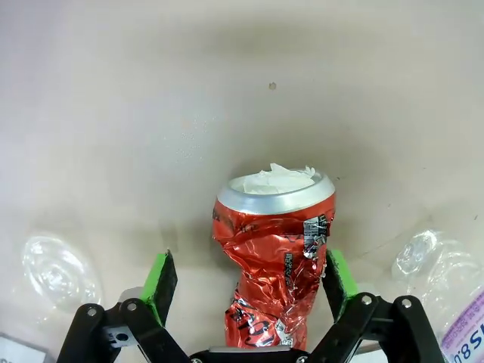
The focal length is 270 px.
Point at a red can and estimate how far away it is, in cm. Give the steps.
Location: (277, 257)
Edge pixels: (226, 255), (325, 257)
Size in pixels = √((325 - 226)² + (257 - 255)²) = 99 px
Physical size ≈ 4.3 cm
Distance from the camera = focal length × physical size / size in pixels = 270 × 4.3 / 99 = 11.7 cm
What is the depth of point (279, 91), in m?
0.132
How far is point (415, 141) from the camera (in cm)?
14.2
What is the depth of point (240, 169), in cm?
14.6
